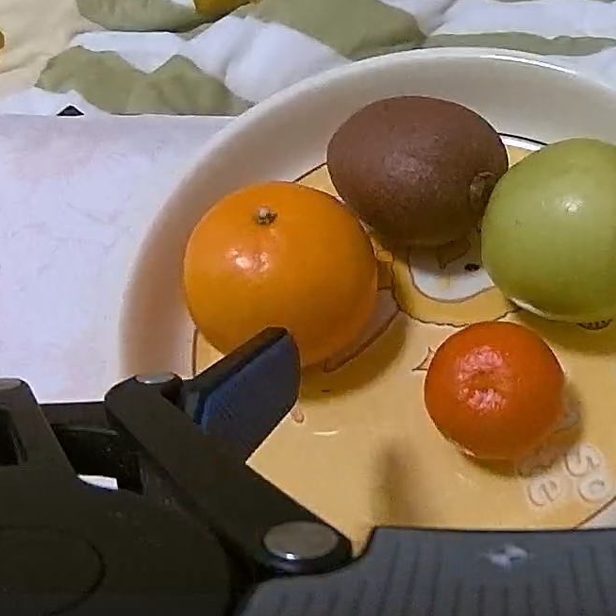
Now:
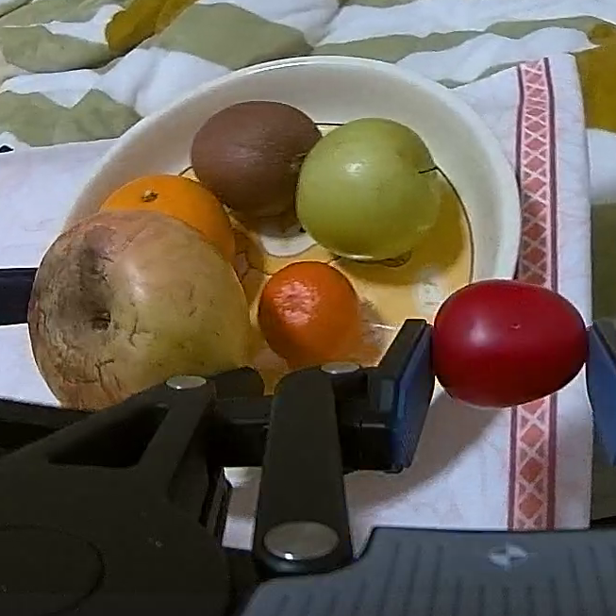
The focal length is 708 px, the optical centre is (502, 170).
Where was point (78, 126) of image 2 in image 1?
[157, 95]
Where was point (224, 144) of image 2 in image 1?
[384, 151]
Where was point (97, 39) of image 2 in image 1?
[184, 1]
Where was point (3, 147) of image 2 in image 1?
[68, 109]
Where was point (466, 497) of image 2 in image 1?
out of view
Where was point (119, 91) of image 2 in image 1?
[207, 61]
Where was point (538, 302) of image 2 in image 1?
moved
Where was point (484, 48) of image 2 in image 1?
out of view
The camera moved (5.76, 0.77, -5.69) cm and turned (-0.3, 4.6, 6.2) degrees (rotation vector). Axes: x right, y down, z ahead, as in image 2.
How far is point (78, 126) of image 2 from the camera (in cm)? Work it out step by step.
Match in image 1: (157, 95)
Lens distortion: too large to triangulate
Estimated depth ~ 56.5 cm
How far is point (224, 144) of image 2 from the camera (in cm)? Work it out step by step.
Match in image 1: (384, 151)
Lens distortion: too large to triangulate
Estimated depth ~ 27.3 cm
